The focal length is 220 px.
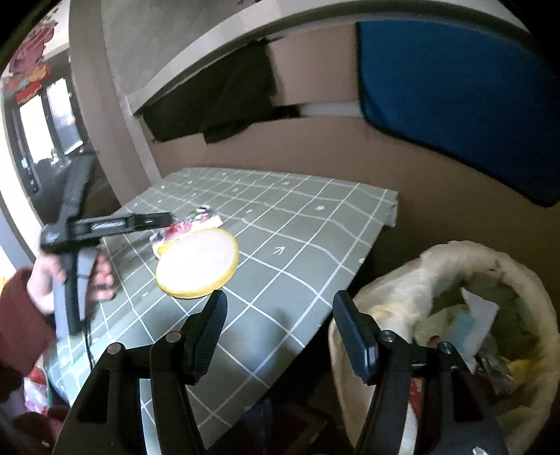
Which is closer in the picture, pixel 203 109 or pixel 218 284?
pixel 218 284

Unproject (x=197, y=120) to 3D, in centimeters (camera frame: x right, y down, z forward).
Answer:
(-21.6, -31.0, 48.5)

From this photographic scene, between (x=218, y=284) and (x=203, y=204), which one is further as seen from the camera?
(x=203, y=204)

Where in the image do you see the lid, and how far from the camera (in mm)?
[198, 263], 228 mm

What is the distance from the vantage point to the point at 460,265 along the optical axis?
0.15m

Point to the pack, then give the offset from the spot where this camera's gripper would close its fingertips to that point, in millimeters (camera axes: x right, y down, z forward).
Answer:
[190,223], offset (-129, -55, 165)

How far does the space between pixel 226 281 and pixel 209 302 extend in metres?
0.13

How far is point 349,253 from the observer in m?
0.24

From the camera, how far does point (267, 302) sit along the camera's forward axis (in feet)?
0.65

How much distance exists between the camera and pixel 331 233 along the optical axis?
258 mm

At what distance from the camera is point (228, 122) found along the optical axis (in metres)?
0.43

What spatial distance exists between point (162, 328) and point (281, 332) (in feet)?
0.41

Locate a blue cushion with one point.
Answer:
(455,95)

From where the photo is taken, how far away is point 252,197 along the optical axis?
1.217ft

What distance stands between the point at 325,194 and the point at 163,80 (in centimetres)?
56.5

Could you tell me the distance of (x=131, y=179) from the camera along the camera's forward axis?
2.643ft

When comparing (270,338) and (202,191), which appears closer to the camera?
(270,338)

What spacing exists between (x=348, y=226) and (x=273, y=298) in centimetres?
13.8

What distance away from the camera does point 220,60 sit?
0.32 meters

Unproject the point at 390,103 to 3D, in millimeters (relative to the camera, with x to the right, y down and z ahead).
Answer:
(151, -180, 221)
